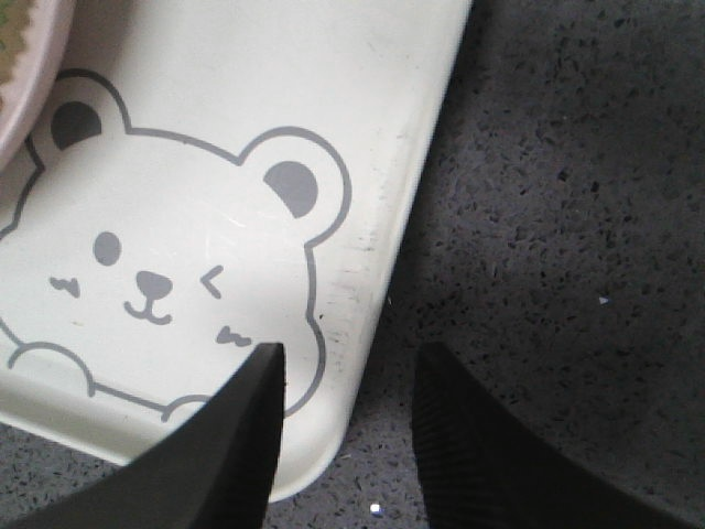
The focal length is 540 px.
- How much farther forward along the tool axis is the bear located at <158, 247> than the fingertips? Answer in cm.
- 5.5cm
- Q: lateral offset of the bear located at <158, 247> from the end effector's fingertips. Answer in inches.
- left 2.3in
